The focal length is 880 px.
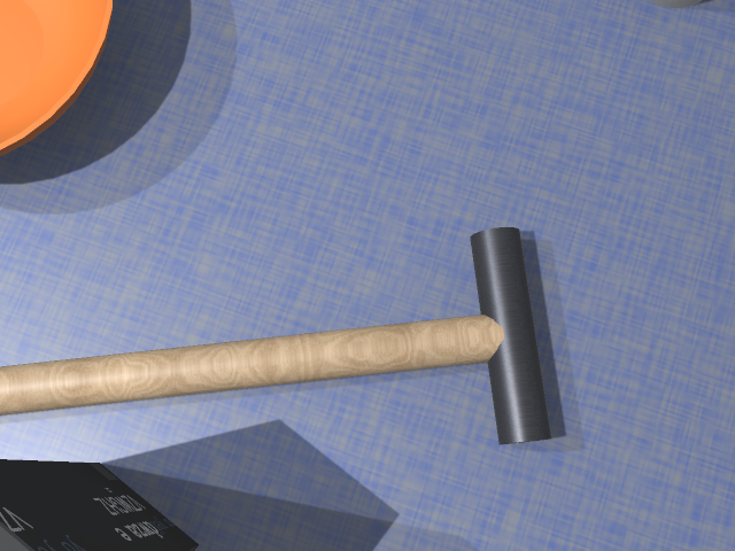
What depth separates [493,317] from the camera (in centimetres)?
44.9

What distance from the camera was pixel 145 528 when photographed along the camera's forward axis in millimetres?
394

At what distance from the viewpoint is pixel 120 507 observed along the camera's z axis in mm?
396

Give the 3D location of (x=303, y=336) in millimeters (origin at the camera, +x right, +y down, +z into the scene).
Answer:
(-33, 32, 449)

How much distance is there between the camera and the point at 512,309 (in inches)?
17.59

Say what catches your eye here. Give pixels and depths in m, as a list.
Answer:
- hammer [327, 355]: 0.442 m

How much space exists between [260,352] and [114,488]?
0.095 metres

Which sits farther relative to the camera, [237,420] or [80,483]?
[237,420]

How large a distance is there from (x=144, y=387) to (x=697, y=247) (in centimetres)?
30.5

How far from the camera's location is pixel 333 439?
0.458m

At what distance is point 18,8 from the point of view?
20.00 inches

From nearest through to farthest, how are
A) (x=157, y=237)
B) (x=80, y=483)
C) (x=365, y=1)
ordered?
1. (x=80, y=483)
2. (x=157, y=237)
3. (x=365, y=1)

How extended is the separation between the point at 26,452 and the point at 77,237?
118mm

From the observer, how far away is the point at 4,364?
466mm

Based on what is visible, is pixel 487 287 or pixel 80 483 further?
pixel 487 287

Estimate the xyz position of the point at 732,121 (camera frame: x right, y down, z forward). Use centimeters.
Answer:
(20.7, -8.8, 49.8)

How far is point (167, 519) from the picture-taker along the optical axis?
0.446 meters

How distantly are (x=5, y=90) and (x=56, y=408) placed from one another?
0.186 meters
